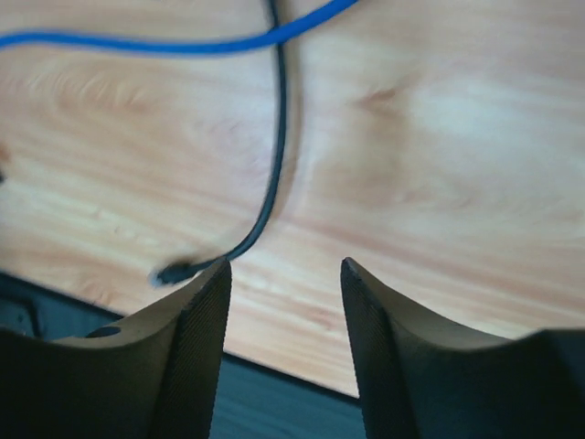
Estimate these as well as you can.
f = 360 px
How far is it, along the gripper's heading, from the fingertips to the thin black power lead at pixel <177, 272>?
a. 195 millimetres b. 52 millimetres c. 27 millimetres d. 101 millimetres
b. 52 millimetres
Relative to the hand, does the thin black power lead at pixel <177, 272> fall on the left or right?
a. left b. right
a. left
